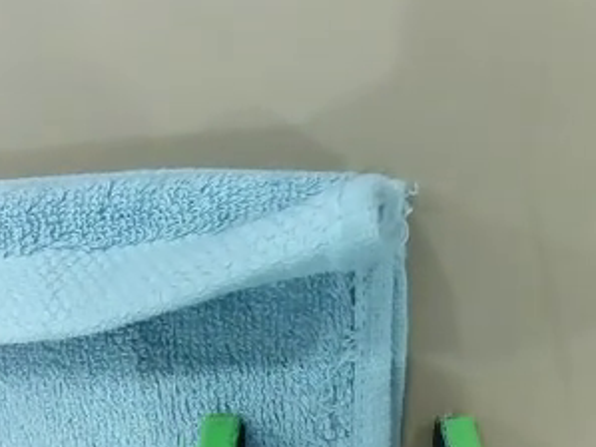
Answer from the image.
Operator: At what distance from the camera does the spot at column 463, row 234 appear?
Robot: 14.4 cm.
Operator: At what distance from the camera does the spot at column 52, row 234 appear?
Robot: 14.3 cm.
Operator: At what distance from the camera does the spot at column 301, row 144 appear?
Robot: 14.7 cm.
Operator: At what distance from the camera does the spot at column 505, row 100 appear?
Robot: 13.8 cm.
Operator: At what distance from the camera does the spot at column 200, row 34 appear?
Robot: 14.7 cm.
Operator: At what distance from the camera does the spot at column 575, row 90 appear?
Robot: 13.5 cm.
